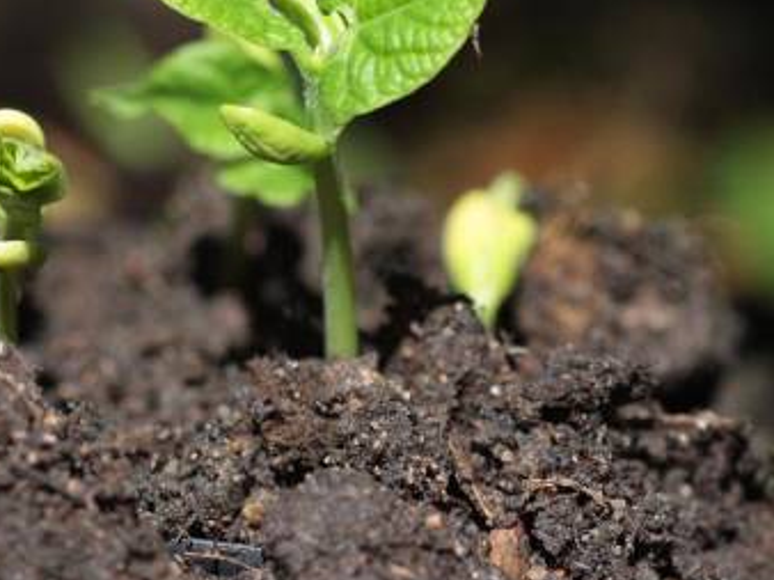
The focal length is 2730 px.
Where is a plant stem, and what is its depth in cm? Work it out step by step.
Position in the image: (335, 262)
Opposite edges: (328, 154), (342, 356)
Size in pixels = sqrt((342 - 328)^2 + (356 - 154)^2) = 202 px
Actual size: about 3.9 cm
Distance from the camera = focal length * actual size / size in pixels = 2730 * 3.9 / 202 = 52.7 cm
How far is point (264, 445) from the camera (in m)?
0.515
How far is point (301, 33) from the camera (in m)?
0.507
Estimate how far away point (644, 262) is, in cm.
63.3
